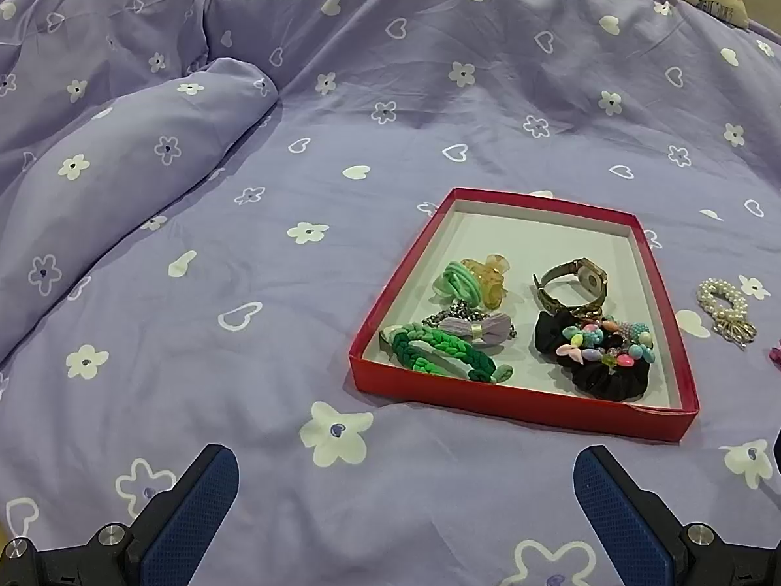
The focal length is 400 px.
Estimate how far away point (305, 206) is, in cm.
44.8
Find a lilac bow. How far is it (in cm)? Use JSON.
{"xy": [495, 330], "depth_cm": 26.4}
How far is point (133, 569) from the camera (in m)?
0.054
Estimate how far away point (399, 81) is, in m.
0.551
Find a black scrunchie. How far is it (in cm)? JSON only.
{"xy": [621, 383], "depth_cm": 22.1}
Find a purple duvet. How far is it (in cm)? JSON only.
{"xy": [172, 161], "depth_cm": 45.6}
